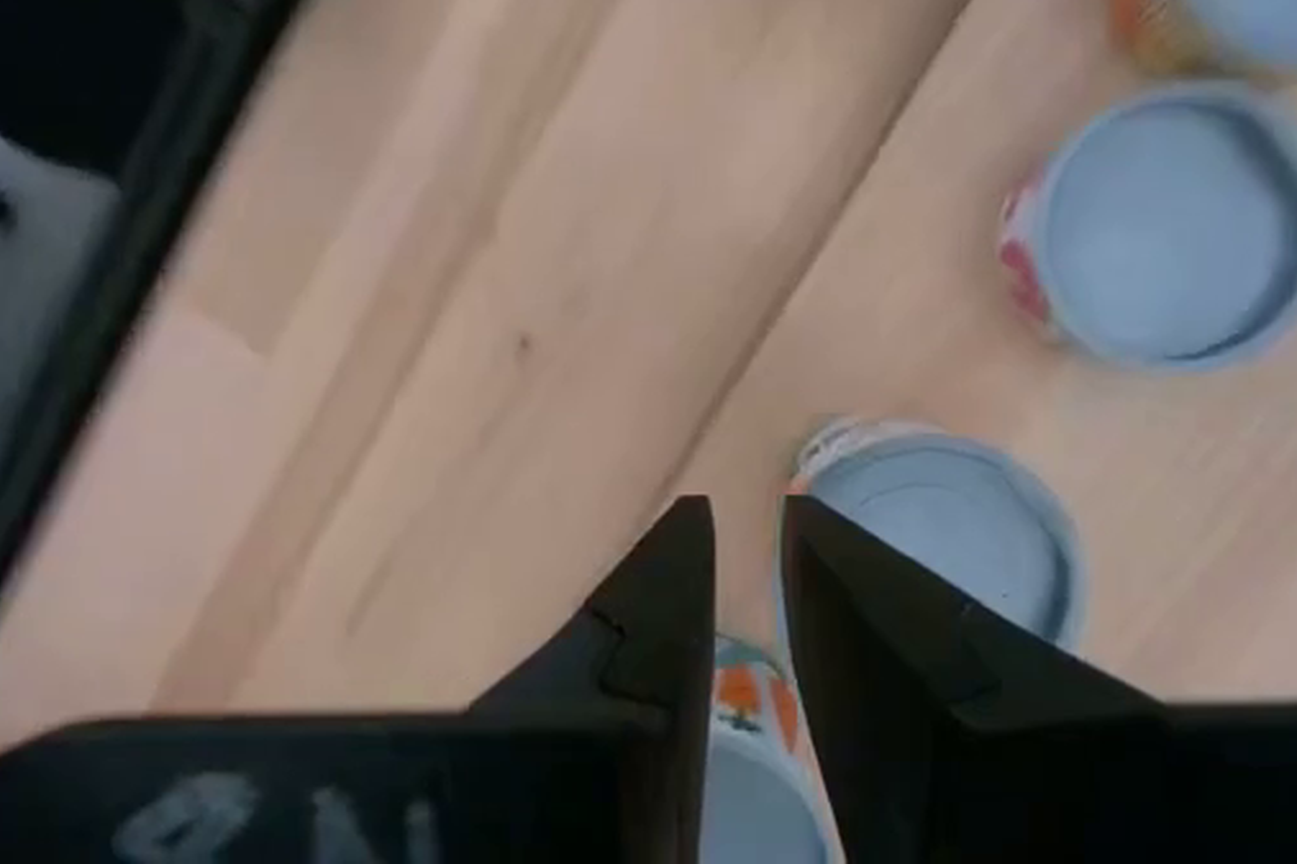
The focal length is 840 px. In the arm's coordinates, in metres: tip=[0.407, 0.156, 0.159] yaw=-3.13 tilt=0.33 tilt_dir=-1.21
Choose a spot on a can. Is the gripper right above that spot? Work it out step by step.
Can: pixel (1270, 14)
Going straight down, the gripper lands at: (760, 447)
Offset right in the image ≈ 0.109 m
Offset up in the image ≈ 0.099 m
Image right, in the arm's axes = (cos(yaw), sin(yaw)) = (cos(-3.13), sin(-3.13)) = (-1.000, -0.012)
Image up, in the arm's axes = (-sin(yaw), cos(yaw)) = (0.012, -1.000)
Move = offset right × image right + offset up × image up = 0.109 × (-1.000, -0.012) + 0.099 × (0.012, -1.000) = (-0.108, -0.100) m
Target = tip + move = (0.407, 0.156) + (-0.108, -0.100) = (0.299, 0.056) m
Distance to move = √((-0.108)² + (-0.100)²) = 0.147 m
Lined up (within 0.02 m)? 0.147 ≥ 0.02, so no
